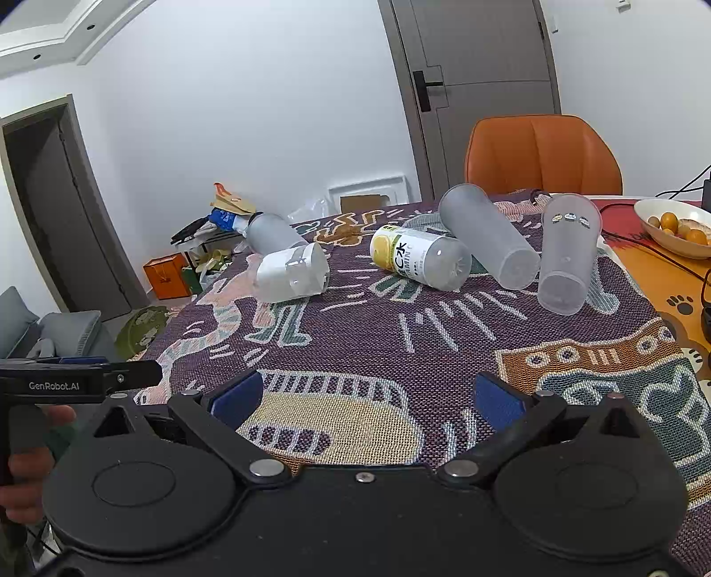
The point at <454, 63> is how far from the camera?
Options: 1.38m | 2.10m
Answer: 1.38m
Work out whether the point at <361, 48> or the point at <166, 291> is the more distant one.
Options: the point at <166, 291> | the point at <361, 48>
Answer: the point at <166, 291>
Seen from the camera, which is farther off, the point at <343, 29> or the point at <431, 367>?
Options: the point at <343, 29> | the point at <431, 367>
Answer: the point at <343, 29>
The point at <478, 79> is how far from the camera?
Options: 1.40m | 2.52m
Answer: 1.40m
